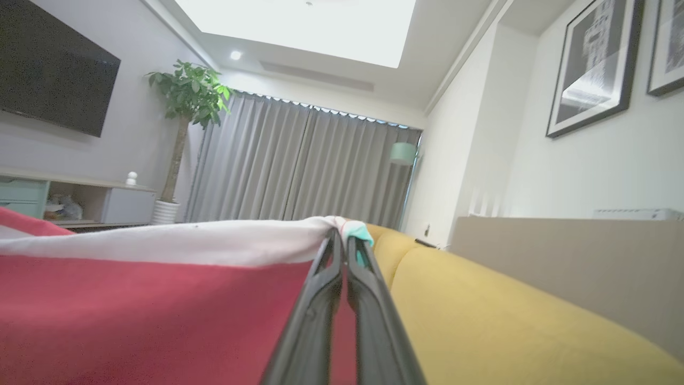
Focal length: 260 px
Relative to the camera, the spot at pixel <285, 139> sits at a depth of 3.65 m.
Between the spot at pixel <596, 335> and the spot at pixel <227, 208>, the one that lies farther from the camera is the spot at pixel <227, 208>.
The image puts the spot at pixel <87, 90> at a depth of 2.00 m.
Between the spot at pixel <315, 95> and the spot at pixel <448, 341>, the lens is nearest to the spot at pixel <448, 341>.
A straight line from the spot at pixel <315, 95> to the spot at pixel <87, 90> would be 2.41 m long.
